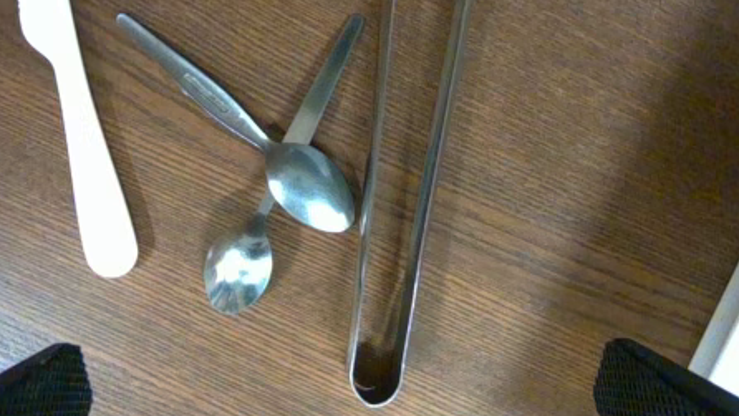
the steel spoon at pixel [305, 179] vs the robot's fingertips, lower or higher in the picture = higher
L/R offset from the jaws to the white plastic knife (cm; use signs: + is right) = -13
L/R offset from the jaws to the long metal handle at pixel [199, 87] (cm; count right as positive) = -6
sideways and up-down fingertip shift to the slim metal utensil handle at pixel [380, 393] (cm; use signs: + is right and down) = (+2, +11)
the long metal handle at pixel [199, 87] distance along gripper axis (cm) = 15
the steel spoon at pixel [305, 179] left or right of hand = left
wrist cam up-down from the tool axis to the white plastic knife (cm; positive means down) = -3
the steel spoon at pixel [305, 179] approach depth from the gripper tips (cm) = 13
